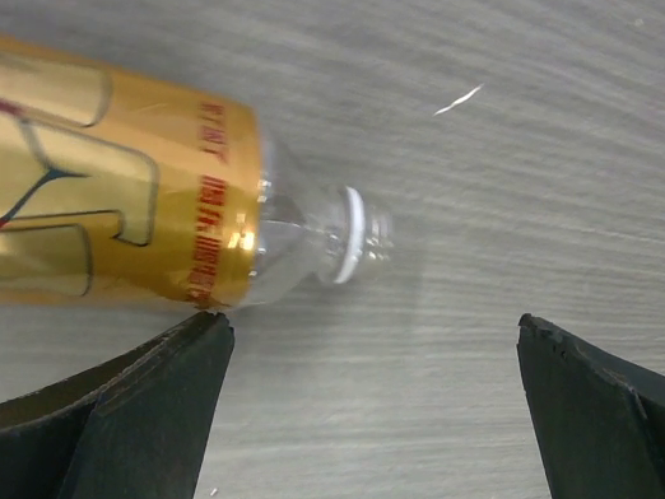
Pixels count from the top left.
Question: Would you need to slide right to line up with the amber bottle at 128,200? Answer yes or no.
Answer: no

